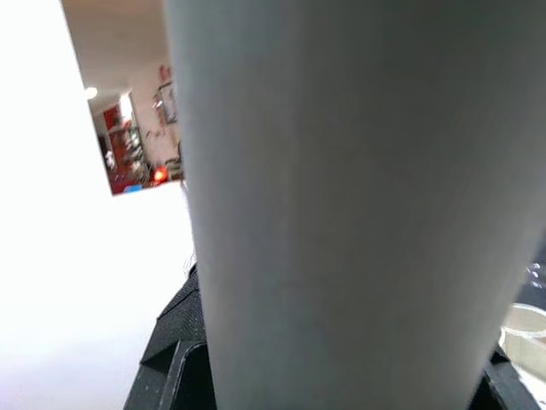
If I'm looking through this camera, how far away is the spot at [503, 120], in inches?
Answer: I'd estimate 1.6 inches.
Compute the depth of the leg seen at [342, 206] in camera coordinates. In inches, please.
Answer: About 1.8 inches from the camera.
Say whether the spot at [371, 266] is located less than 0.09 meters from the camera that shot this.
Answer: Yes.
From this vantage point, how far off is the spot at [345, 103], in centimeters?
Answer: It's roughly 4.1 centimeters from the lens.
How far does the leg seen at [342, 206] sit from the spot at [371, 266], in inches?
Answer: Somewhere around 0.4 inches.
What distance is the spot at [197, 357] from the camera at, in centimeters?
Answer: It's 6.5 centimeters away.
